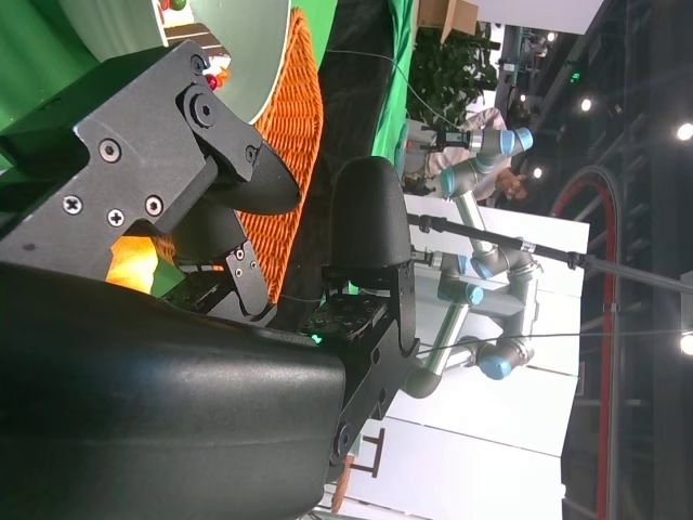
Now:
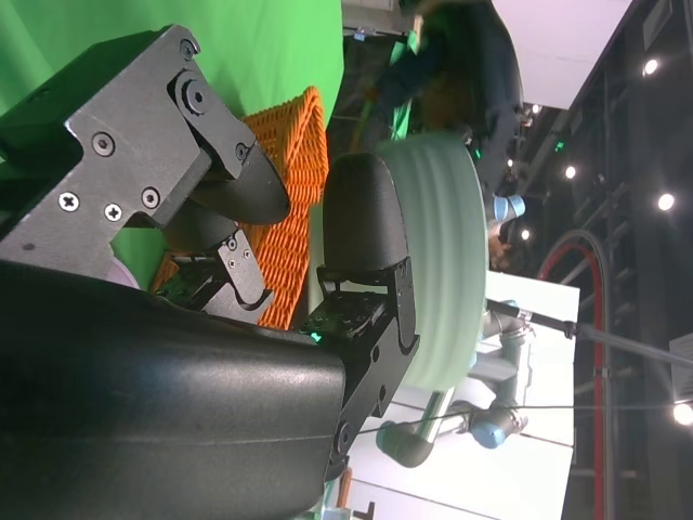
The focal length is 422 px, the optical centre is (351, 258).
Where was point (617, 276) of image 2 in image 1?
[631, 212]
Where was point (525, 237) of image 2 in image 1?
[538, 176]
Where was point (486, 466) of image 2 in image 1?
[492, 396]
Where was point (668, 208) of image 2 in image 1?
[687, 138]
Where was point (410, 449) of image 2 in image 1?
[419, 381]
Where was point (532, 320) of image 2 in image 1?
[535, 252]
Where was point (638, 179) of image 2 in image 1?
[658, 108]
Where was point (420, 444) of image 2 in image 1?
[429, 377]
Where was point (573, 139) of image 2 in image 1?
[590, 68]
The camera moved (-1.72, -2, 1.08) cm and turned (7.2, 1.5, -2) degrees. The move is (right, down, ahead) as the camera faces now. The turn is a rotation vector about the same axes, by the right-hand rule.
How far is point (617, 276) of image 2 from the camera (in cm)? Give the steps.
Same point in image 1: (631, 212)
Lens distortion: small
With the camera's turn undone = (631, 212) rotated by (-7.2, -1.5, 2) degrees = (615, 275)
Shift in x = 615 − 617 = -2 px, too small to triangulate
Depth by eye ≈ 386.1 cm
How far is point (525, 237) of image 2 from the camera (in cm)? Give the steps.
Same point in image 1: (538, 176)
Lens distortion: small
With the camera's turn undone = (538, 176) rotated by (-7.2, -1.5, 2) degrees = (524, 237)
Shift in x = 524 − 525 = -1 px, too small to triangulate
Depth by eye ≈ 524.9 cm
